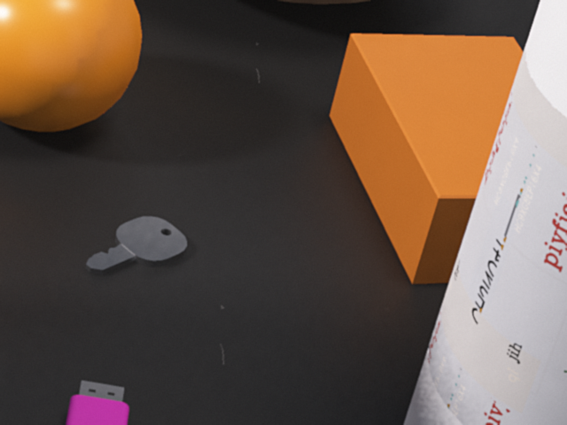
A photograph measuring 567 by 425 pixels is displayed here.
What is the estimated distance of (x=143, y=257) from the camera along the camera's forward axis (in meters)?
0.686

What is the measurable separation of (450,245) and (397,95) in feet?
0.222

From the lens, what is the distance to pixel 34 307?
25.87 inches

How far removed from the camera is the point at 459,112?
28.83 inches

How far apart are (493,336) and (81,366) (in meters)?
0.147

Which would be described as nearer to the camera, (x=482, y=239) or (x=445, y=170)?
(x=482, y=239)

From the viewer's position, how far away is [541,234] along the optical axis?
0.544 meters

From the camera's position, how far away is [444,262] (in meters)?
0.706

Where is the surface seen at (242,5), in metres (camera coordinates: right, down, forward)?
(-0.018, -0.091, 0.846)

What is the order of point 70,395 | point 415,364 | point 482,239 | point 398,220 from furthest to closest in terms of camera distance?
point 398,220
point 415,364
point 70,395
point 482,239

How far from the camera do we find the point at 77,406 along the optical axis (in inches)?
24.01

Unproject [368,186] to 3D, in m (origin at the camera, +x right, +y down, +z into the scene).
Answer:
(0.033, -0.010, 0.749)

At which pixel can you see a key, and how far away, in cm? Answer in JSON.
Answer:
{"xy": [141, 245], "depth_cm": 69.1}

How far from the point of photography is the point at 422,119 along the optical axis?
724 mm

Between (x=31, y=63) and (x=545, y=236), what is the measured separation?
234 millimetres

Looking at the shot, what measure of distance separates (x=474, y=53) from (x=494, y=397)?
227 millimetres

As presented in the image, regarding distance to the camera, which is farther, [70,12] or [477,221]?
[70,12]

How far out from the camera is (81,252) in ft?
2.250
